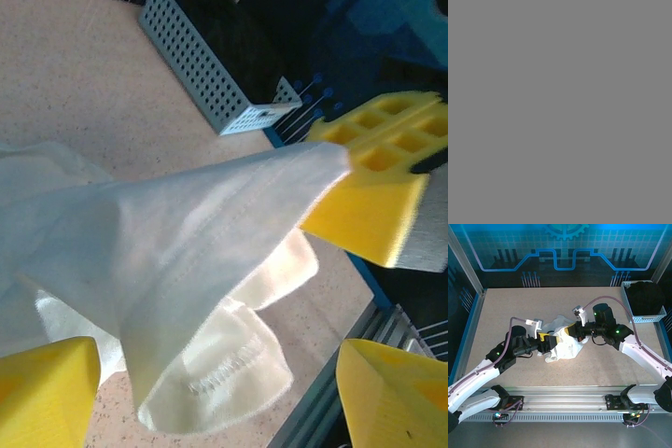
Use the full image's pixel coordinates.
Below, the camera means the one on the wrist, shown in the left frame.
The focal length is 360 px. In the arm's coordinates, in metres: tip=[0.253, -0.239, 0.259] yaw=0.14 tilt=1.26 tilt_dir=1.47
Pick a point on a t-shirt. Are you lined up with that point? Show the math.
T-shirt: pixel (148, 225)
Where the gripper would land if it went straight down: (194, 367)
Offset right in the image ≈ -0.025 m
Offset up in the image ≈ 0.032 m
Image right, in the arm's axes = (cos(yaw), sin(yaw)) = (cos(0.14), sin(0.14)) = (0.990, 0.140)
Image up, in the arm's axes = (-sin(yaw), cos(yaw)) = (-0.140, 0.990)
Move = offset right × image right + offset up × image up = -0.025 × (0.990, 0.140) + 0.032 × (-0.140, 0.990) = (-0.029, 0.028) m
Goal = tip + move = (0.253, -0.239) + (-0.029, 0.028) = (0.224, -0.211) m
Length of the move = √((-0.029)² + 0.028²) = 0.040 m
Lined up (within 0.02 m)? 0.040 ≥ 0.02, so no
